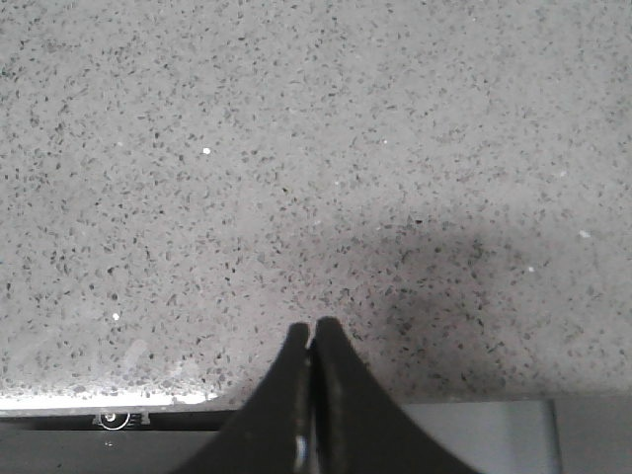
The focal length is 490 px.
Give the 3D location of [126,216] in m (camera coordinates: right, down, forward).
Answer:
(-0.079, -0.004, 0.209)

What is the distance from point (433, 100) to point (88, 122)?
15.7 cm

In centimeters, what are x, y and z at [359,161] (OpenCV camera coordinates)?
(2.1, -2.9, 22.0)

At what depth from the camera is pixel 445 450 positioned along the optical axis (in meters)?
0.064

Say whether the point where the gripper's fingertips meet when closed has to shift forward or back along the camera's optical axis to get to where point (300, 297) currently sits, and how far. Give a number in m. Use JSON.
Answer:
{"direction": "forward", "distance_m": 0.088}

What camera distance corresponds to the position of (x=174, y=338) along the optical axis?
19.8 centimetres

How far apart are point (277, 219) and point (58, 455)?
12.6 centimetres

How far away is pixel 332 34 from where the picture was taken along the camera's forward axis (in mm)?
234

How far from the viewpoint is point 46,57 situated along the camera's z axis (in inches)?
8.79

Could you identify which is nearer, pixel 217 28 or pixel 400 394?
pixel 400 394

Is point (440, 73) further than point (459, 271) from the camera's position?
Yes

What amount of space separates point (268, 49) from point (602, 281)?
0.600 ft

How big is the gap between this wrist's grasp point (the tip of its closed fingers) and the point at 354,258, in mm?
96

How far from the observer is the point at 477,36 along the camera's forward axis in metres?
0.238

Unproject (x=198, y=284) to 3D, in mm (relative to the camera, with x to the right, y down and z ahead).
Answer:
(-48, 25, 204)

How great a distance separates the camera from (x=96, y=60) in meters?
0.224

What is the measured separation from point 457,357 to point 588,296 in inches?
2.51

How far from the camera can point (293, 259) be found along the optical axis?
20.8cm

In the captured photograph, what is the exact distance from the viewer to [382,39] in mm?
235

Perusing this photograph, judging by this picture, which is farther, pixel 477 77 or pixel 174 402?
pixel 477 77

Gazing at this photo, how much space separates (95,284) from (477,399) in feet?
0.535

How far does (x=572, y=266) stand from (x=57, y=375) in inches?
8.59

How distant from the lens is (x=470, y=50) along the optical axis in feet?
0.776

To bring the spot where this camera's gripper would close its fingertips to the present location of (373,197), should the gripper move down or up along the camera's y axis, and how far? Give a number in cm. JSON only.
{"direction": "up", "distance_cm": 4.4}

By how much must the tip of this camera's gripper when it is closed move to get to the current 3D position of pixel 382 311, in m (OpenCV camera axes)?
(0.026, 0.004, 0.089)
